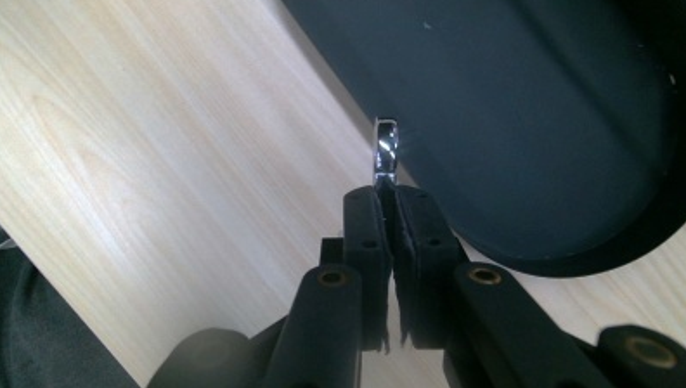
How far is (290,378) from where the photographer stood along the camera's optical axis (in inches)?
1.99

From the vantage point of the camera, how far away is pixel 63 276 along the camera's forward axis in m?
0.237

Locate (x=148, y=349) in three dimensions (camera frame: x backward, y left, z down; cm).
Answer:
(-24.0, 12.4, 9.9)

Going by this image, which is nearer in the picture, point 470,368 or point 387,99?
point 470,368

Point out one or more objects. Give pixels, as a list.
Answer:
- shiny metal ring [383,148]

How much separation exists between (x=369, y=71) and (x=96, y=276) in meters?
0.209

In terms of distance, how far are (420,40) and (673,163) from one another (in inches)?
6.28

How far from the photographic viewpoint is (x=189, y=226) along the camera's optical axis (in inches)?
9.10

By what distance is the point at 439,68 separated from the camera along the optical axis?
213mm

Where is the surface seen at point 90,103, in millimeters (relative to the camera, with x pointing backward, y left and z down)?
(-226, 150, -54)

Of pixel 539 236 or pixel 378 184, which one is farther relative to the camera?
pixel 539 236

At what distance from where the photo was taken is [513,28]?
0.682ft

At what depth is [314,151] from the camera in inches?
8.76

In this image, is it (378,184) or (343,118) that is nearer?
(378,184)

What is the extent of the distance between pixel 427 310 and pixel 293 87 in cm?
17.1

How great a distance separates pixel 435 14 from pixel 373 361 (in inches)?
8.24

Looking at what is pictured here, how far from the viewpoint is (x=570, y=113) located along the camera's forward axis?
211mm

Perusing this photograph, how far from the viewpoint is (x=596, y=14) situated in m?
0.204
